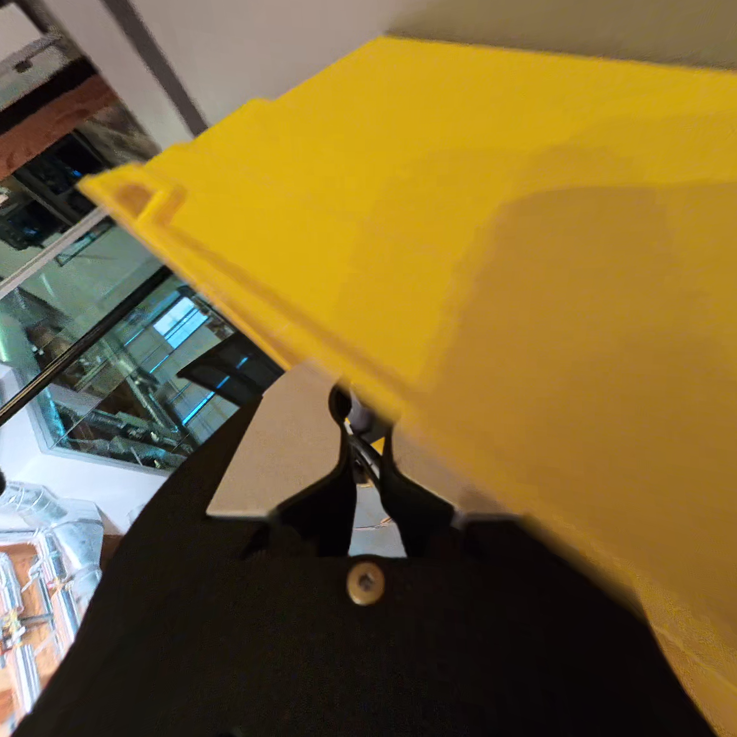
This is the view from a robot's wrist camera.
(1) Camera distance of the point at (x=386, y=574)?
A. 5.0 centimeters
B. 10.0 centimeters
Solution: A
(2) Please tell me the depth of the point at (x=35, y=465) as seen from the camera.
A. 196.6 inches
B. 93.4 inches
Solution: B
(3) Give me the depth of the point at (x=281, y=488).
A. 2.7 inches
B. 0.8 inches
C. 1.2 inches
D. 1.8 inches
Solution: A
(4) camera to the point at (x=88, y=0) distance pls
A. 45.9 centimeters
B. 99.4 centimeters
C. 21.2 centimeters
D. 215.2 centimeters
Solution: C
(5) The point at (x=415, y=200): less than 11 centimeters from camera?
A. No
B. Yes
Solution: B
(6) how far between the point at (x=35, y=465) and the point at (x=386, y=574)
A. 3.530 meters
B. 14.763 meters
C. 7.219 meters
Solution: A
